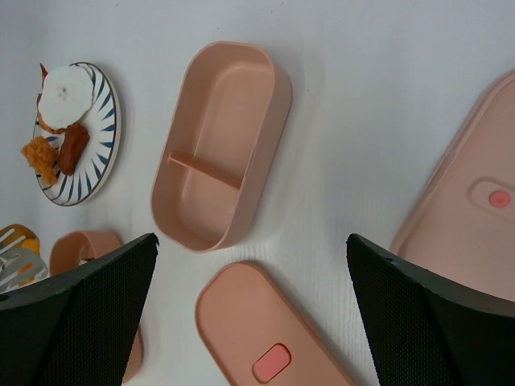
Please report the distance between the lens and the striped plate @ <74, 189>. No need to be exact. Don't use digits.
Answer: Seventeen inches.
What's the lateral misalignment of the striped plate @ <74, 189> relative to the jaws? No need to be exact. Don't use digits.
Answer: Ten inches to the left.
